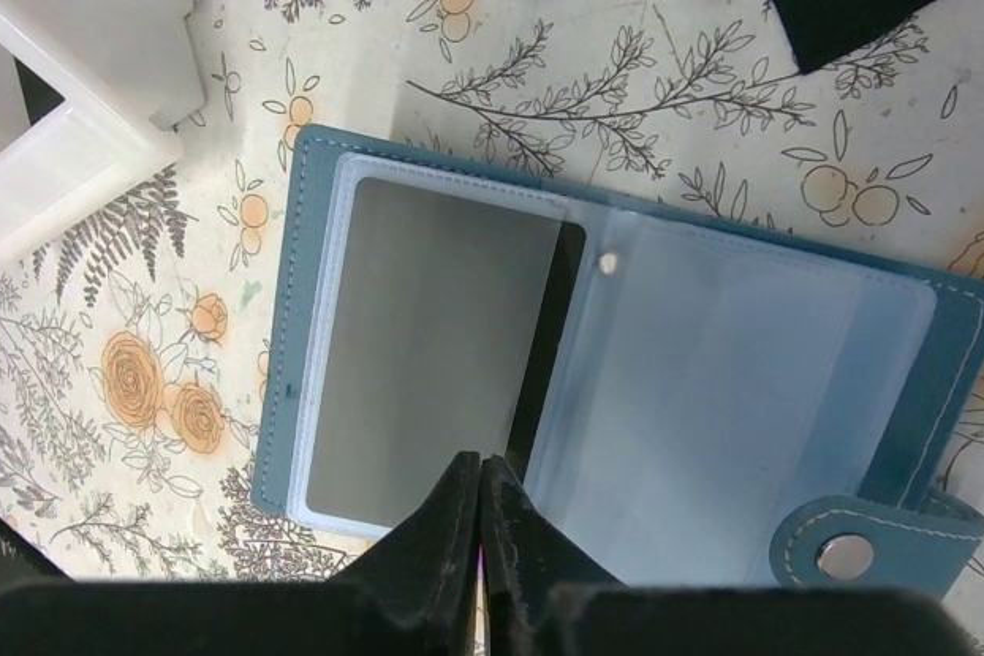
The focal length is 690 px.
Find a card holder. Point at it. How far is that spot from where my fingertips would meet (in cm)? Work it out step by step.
Where the fingertips would meet: pixel (480, 471), depth ≈ 14.9 cm
Card holder: pixel (619, 359), depth ≈ 15.4 cm
Forward = object depth - fingertip depth = 15.4 - 14.9 = 0.5 cm
Right of the fingertips ≈ 3.1 cm
Down from the fingertips ≈ -2.4 cm
Total distance = √(forward² + right² + down²) = √(0.5² + 3.1² + (-2.4)²) = 4.0 cm
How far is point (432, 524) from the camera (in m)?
0.100
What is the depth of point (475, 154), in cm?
18.2
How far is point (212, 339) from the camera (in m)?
0.245
